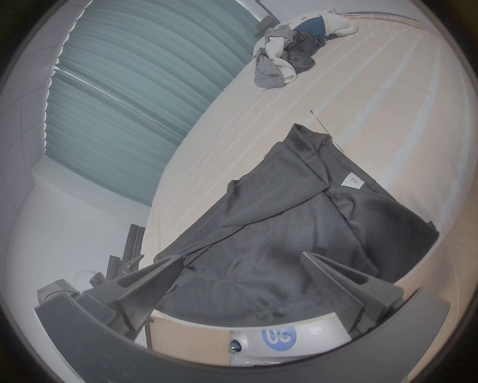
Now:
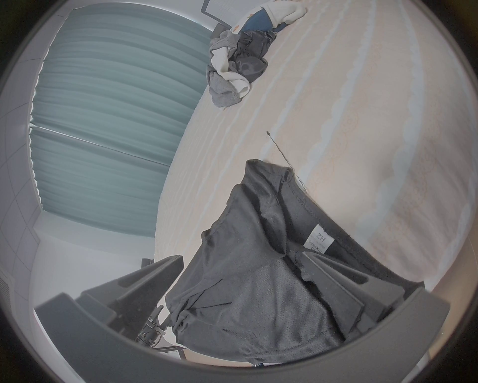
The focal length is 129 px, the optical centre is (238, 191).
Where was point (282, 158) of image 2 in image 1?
[323, 129]
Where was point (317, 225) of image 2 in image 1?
[351, 173]
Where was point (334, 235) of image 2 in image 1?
[365, 180]
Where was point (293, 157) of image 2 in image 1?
[332, 129]
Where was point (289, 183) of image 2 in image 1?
[327, 145]
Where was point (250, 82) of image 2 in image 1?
[297, 73]
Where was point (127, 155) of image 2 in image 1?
[144, 118]
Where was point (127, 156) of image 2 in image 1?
[144, 119]
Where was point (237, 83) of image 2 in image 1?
[285, 70]
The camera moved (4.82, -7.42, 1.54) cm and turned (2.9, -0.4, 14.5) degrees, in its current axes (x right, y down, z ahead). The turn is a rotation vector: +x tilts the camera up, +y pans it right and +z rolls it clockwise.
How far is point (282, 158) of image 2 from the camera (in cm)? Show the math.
In image 1: (323, 129)
Lens distortion: too large to triangulate
Depth ≈ 15.1 cm
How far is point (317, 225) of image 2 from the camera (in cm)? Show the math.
In image 1: (351, 173)
Lens distortion: too large to triangulate
Depth ≈ 9.9 cm
